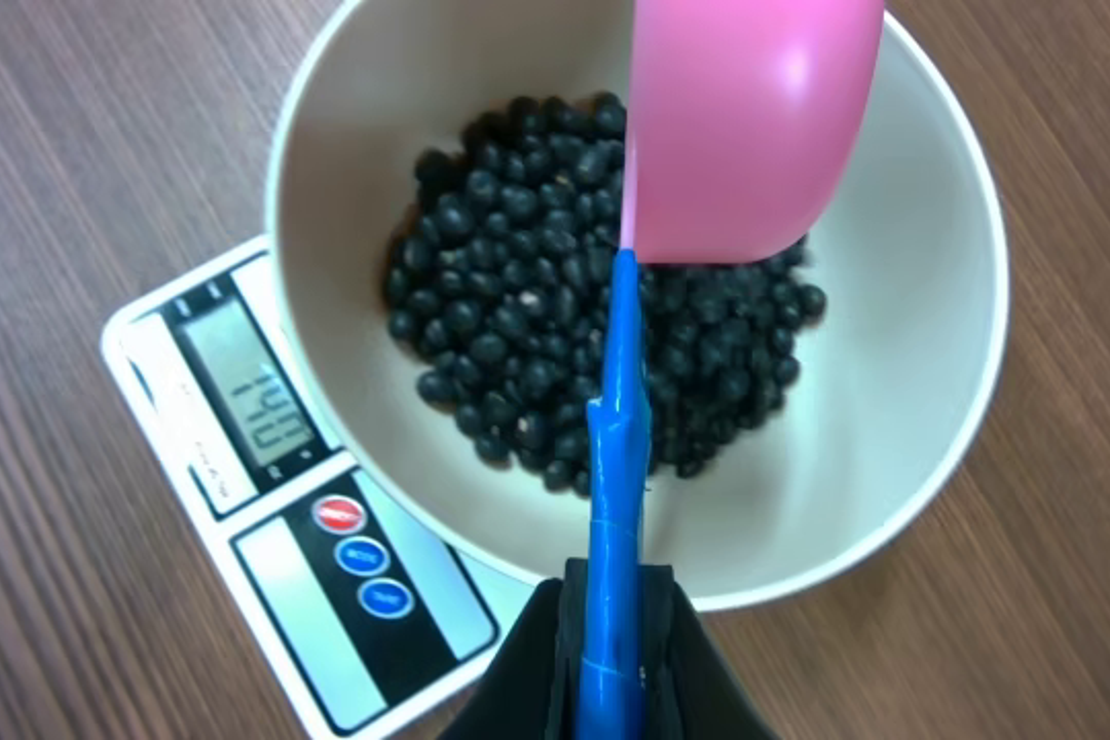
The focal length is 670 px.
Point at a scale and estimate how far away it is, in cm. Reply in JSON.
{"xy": [381, 615], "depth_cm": 19.6}
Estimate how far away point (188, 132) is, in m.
0.233
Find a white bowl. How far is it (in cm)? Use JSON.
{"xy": [819, 484], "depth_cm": 17.4}
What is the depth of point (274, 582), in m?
0.195
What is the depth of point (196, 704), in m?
0.200
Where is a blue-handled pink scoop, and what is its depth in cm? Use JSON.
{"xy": [751, 68], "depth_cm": 10.4}
